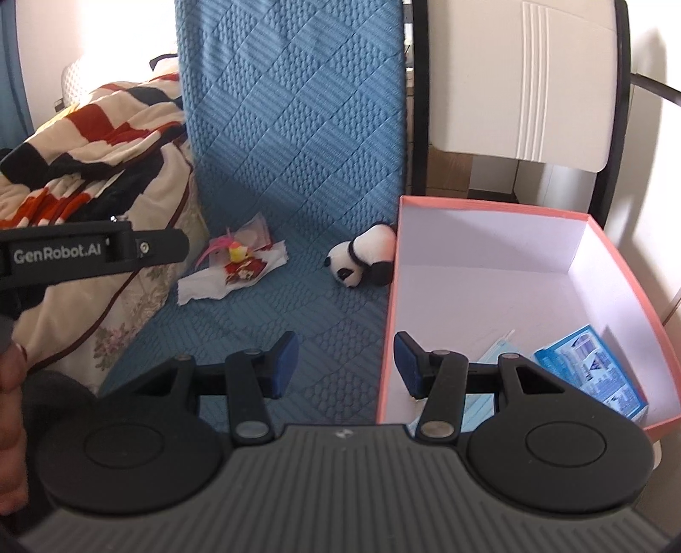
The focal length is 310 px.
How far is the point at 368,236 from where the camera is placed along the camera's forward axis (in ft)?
1.385

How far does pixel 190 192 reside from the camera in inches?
19.20

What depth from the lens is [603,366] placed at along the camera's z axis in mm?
249

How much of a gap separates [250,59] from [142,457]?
48.0cm

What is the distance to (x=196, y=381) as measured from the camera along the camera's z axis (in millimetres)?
79

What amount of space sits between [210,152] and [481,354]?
504mm

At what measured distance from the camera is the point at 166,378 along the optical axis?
2.93 inches

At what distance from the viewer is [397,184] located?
16.99 inches

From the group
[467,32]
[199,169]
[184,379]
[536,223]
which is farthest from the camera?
[199,169]

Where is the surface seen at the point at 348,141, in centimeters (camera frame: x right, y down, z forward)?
(0.5, -16.8, 41.9)

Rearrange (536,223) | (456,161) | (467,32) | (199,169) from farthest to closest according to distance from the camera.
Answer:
(456,161), (199,169), (536,223), (467,32)

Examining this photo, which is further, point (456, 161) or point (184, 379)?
point (456, 161)

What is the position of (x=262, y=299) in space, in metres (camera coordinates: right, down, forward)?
(-0.119, 0.055, 0.447)

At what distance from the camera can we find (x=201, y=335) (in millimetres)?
394

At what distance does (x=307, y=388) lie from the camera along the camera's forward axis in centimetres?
33.2

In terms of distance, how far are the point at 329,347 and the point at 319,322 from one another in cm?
4.4

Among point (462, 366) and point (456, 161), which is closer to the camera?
point (462, 366)

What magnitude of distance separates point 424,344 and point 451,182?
65.9 centimetres

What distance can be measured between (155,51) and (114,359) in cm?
141.8

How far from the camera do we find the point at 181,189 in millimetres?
472

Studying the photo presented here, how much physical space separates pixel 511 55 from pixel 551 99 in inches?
3.24

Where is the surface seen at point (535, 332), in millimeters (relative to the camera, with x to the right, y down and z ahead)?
(256, 95, 363)

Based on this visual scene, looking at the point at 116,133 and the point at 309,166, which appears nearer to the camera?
the point at 309,166
